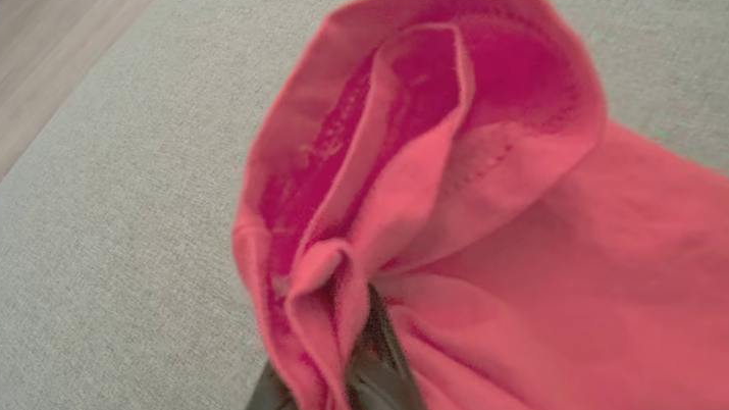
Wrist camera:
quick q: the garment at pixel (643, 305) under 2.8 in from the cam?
No
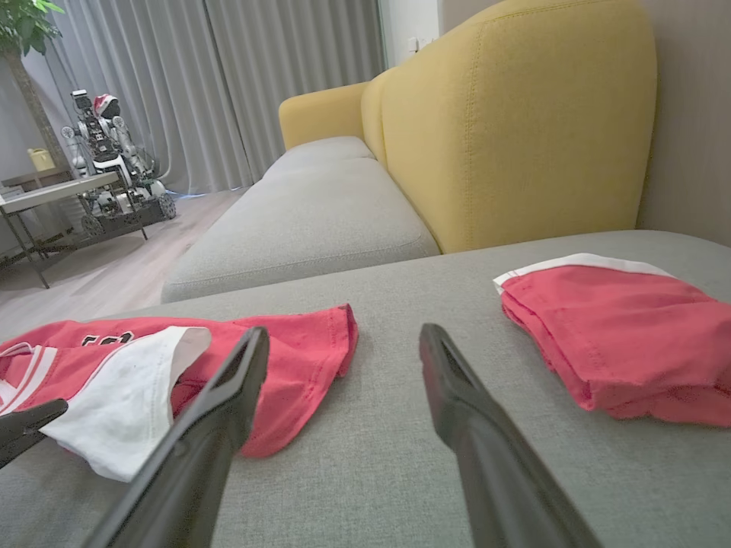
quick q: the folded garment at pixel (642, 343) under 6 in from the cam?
No
